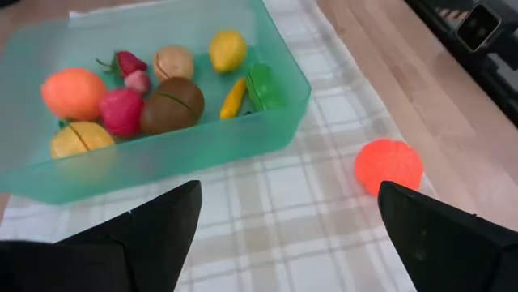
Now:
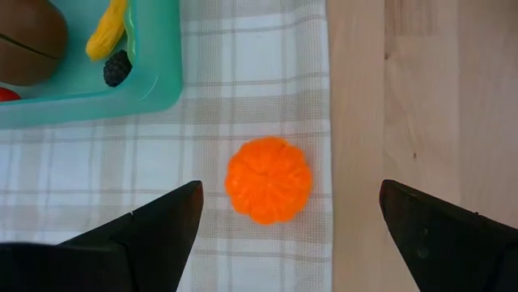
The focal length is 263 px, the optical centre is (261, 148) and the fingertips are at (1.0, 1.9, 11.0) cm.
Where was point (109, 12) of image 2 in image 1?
[232, 94]
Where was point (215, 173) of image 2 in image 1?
[338, 182]
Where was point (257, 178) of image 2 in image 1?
[390, 155]
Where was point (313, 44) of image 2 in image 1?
[370, 97]
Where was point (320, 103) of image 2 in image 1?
[390, 124]
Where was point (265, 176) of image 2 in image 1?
[395, 152]
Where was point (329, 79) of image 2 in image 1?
[388, 111]
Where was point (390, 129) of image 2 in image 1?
[437, 137]
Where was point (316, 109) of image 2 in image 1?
[389, 128]
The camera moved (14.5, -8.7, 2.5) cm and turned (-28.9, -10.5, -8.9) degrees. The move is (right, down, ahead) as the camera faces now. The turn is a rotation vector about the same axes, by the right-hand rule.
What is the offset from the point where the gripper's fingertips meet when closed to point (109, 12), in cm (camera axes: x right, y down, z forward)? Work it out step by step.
Match in image 1: (232, 94)
Lens distortion: small
Corrected for the turn = (232, 94) rotated by (28.9, 10.5, 8.9) degrees = (304, -78)
Parallax in x = 304 - 109 = 195 px
Pixels from centre = 304 - 261 = 43 px
Depth = (focal length · move right - pixels from centre · move ahead) / parallax = (263 · 14.5 - 43 · 2.5) / 195 = (3813.5 - 107.5) / 195 = 3706 / 195 = 19.0 cm
Right of the camera ≈ -11.1 cm
Down from the camera ≈ -10.0 cm
Offset = (right, down, depth) - fingertips = (-11.1, -10.0, 19.0) - (1.0, 1.9, 11.0) = (-12.1, -11.9, 8.0) cm
Between the fingers? no
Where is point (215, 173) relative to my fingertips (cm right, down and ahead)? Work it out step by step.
Match in image 1: (338, 182)
Lens distortion: small
Corrected for the turn = (338, 182) rotated by (28.9, 10.5, 8.9) degrees = (405, 60)
Parallax in x = 405 - 215 = 190 px
Pixels from centre = 405 - 261 = 144 px
Depth = (focal length · move right - pixels from centre · move ahead) / parallax = (263 · 14.5 - 144 · 2.5) / 190 = (3813.5 - 360) / 190 = 3453.5 / 190 = 18.2 cm
Right of the camera = (x - centre x) · depth / focal length = (215 - 261) · 18.2 / 263 = -3.2 cm
Down from the camera = (y - centre y) · depth / focal length = (173 - 148) · 18.2 / 263 = 1.7 cm
Offset = (right, down, depth) - fingertips = (-3.2, 1.7, 18.2) - (1.0, 1.9, 11.0) = (-4.2, -0.2, 7.2) cm
Between the fingers? no
